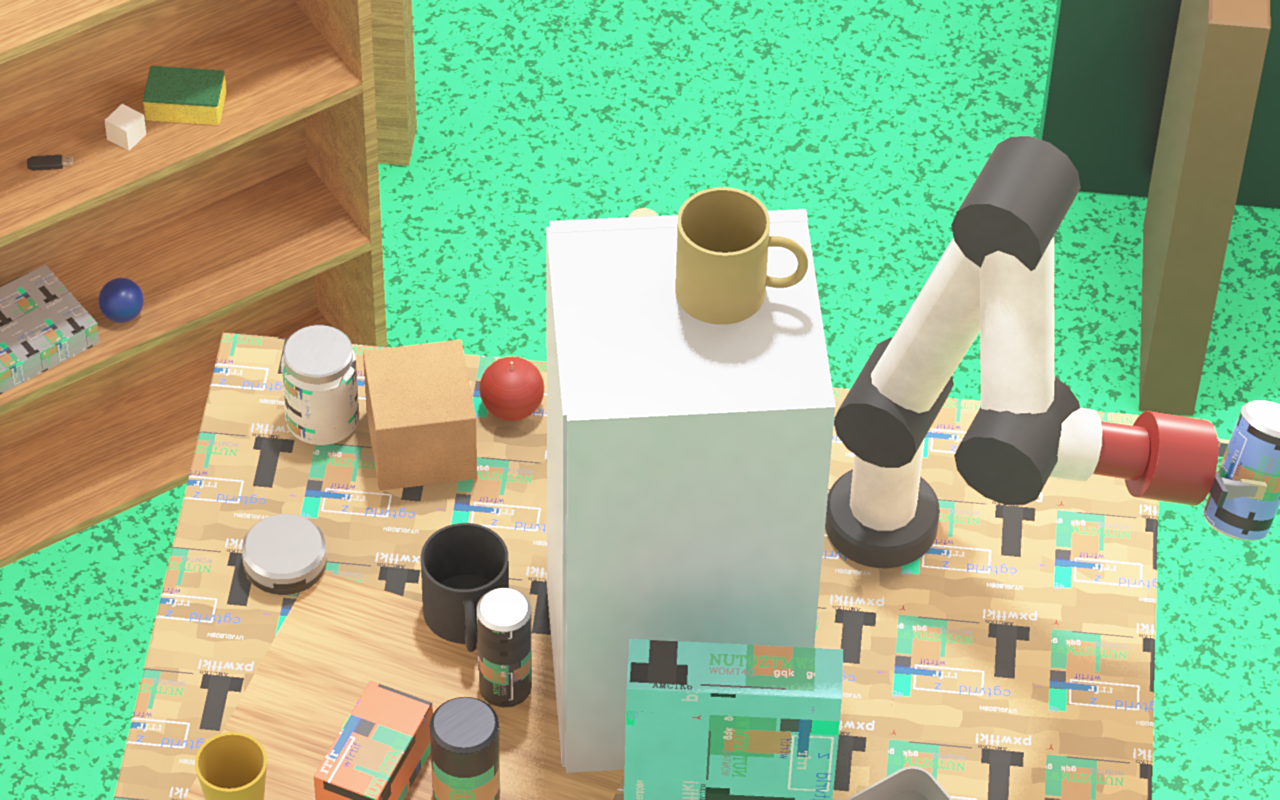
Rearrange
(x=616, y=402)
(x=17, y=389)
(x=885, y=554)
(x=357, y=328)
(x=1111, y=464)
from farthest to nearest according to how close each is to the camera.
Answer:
(x=357, y=328) > (x=17, y=389) > (x=885, y=554) > (x=1111, y=464) > (x=616, y=402)

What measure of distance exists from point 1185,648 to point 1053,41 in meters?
0.892

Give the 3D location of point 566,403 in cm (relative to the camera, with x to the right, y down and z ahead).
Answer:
(-6.4, 0.3, 334.9)

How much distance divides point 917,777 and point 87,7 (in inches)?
53.70

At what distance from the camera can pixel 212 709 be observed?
3787mm

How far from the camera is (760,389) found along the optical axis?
336.4 centimetres

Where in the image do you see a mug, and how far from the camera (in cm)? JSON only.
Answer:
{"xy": [727, 256], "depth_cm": 334.4}

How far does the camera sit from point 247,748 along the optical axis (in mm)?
3654

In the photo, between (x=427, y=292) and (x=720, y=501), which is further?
(x=427, y=292)

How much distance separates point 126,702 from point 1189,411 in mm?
1462

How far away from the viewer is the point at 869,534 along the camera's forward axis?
12.796ft

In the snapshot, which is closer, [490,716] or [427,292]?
[490,716]

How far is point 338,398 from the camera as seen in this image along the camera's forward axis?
3955mm

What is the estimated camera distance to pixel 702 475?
340.9 cm

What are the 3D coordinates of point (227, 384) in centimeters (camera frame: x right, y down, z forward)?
(-43.9, -1.6, 406.2)

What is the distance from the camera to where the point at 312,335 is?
3959 millimetres

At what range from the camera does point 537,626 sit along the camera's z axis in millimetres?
3860

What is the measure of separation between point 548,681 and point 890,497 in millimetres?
393
